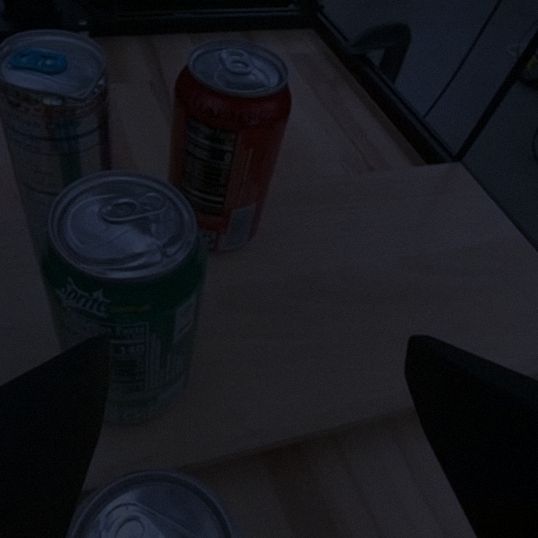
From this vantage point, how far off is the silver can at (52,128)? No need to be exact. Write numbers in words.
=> twenty-two centimetres
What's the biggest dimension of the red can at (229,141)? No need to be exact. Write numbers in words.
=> thirteen centimetres
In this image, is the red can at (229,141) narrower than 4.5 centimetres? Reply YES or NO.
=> NO
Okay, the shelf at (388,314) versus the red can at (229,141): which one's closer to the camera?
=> the red can
